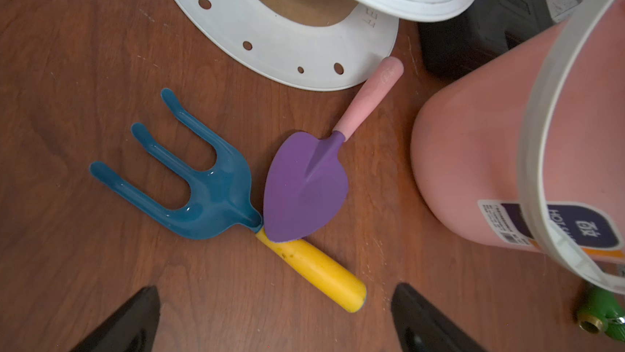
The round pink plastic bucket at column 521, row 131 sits 176 millimetres from the gripper's fingertips.
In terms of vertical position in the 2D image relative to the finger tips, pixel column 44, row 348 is further down.
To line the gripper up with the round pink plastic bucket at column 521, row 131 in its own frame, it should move 154 millimetres to the right and 31 millimetres up.
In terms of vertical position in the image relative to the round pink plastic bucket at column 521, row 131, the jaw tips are further down.
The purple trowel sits 118 millimetres from the gripper's fingertips.
